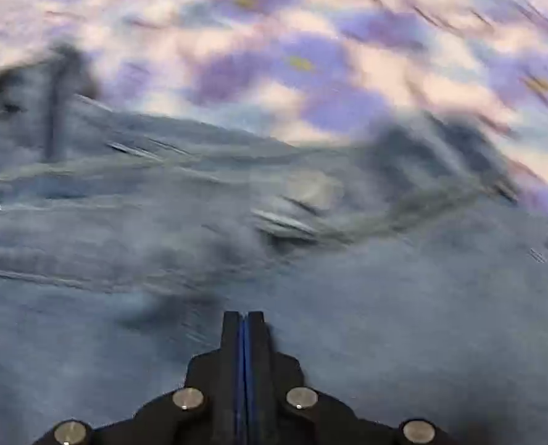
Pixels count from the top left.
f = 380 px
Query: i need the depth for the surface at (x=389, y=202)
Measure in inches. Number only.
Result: 5.1
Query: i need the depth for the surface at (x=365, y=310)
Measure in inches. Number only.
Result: 4.6
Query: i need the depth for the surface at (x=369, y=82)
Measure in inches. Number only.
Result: 6.7
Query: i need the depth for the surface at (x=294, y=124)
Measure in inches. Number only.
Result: 6.6
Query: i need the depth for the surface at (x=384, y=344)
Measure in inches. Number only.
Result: 4.4
